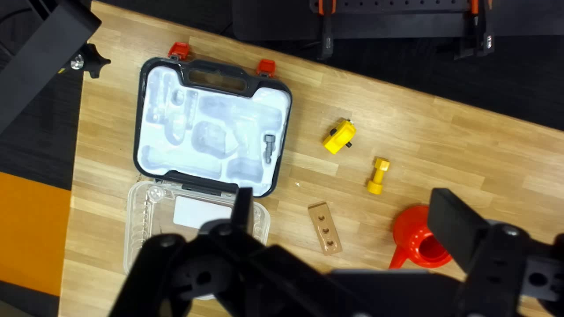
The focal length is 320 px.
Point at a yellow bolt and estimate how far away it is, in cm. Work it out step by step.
Pixel: (377, 178)
Edge pixels: (372, 193), (383, 158)
Span in the image = √((383 - 372)² + (193 - 158)²) = 37 px
Physical span ≈ 7.1 cm
Depth = focal length · physical span / span in the image = 320 · 7.1 / 37 = 61.4 cm
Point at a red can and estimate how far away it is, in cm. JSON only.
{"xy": [409, 225], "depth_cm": 61.9}
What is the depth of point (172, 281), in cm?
9.3
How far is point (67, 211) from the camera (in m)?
1.612
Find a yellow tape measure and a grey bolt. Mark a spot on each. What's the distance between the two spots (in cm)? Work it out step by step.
Yellow tape measure: pixel (340, 137), depth ≈ 59.2 cm
Grey bolt: pixel (269, 147), depth ≈ 60.4 cm
Difference in the image plane ≈ 13.2 cm
Depth difference = 60.4 - 59.2 = 1.2 cm
Straight-line distance = √(difference in the image plane² + depth difference²) = √(13.2² + 1.2²) = 13.3 cm
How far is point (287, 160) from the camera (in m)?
0.656
